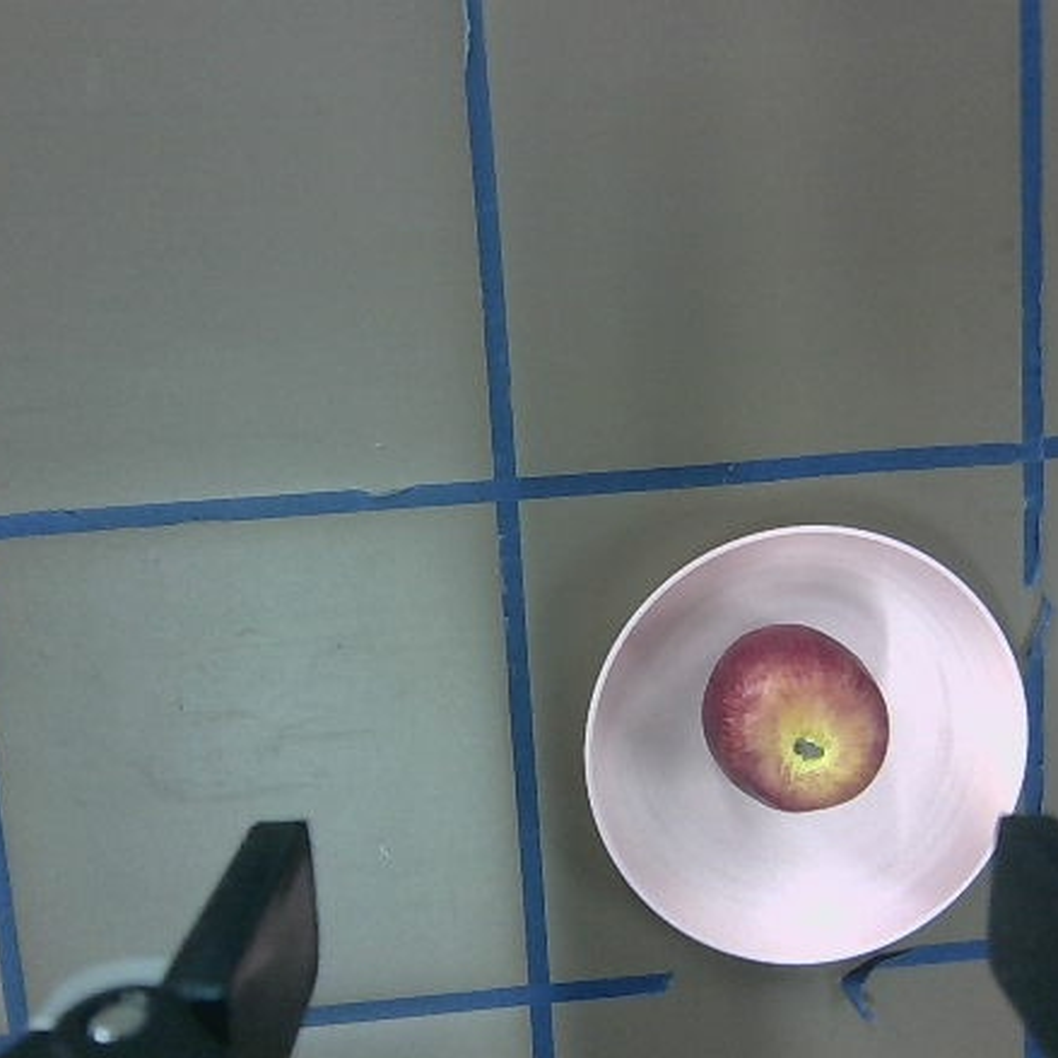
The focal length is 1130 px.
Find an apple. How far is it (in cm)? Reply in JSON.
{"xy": [794, 712], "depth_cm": 43.9}
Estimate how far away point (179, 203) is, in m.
0.468
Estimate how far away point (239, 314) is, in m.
0.476
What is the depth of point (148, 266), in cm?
47.1
